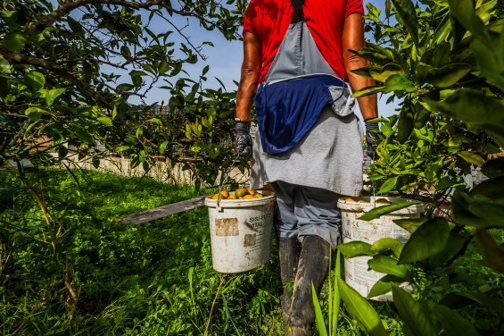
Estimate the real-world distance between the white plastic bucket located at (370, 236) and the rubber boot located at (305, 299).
296 mm
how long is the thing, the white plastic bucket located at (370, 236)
329 mm
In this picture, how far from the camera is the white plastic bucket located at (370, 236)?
1161 mm
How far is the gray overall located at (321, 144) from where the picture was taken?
1284 mm
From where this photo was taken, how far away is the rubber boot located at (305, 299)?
1144 mm
